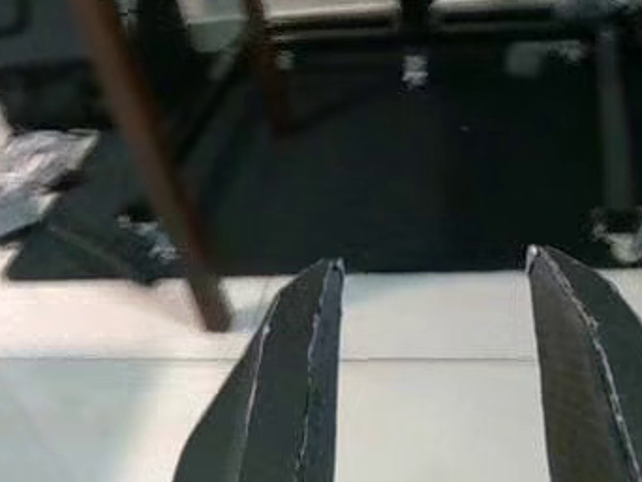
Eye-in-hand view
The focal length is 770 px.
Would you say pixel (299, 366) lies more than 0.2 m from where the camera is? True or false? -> False.
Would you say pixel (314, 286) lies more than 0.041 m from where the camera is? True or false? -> True.
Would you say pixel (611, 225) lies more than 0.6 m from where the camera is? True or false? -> True.
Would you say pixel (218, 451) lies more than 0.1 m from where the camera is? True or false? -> False.
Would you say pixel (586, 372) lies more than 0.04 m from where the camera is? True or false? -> True.
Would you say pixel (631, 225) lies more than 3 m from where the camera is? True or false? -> False.
